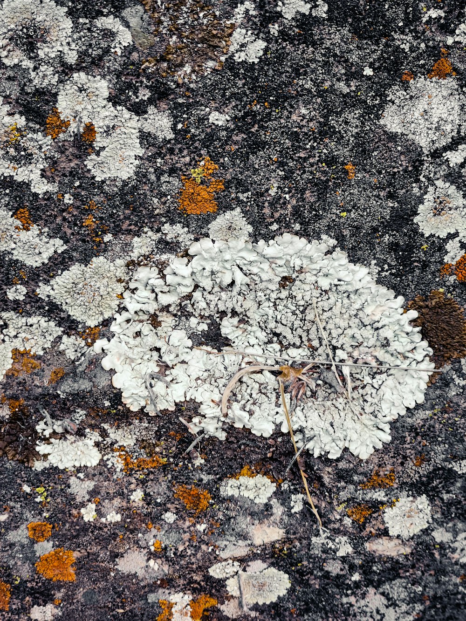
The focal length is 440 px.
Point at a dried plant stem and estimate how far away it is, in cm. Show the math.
Position in the image: (311, 362)
Endpoints: (195, 347), (442, 371)
Size in pixels = sqrt((442 - 195)^2 + (371 - 347)^2) = 248 px
True size ≈ 9.3 cm
Depth = focal length * true size / size in pixels = 440 * 9.3 / 248 = 16.5 cm
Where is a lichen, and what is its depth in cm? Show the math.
Position in the image: (57, 566)
Endpoints: (35, 563), (74, 568)
Size in pixels = sqrt((74 - 35)^2 + (568 - 563)^2) = 39 px
True size ≈ 1.5 cm
Depth = focal length * true size / size in pixels = 440 * 1.5 / 39 = 16.9 cm
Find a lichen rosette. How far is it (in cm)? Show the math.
Position in the image: (271, 330)
Endpoints: (114, 318), (432, 367)
Size in pixels = sqrt((432 - 114)^2 + (367 - 318)^2) = 322 px
True size ≈ 12.1 cm
Depth = focal length * true size / size in pixels = 440 * 12.1 / 322 = 16.5 cm
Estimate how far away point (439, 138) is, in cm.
15.5
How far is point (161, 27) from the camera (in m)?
0.148
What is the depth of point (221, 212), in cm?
15.9
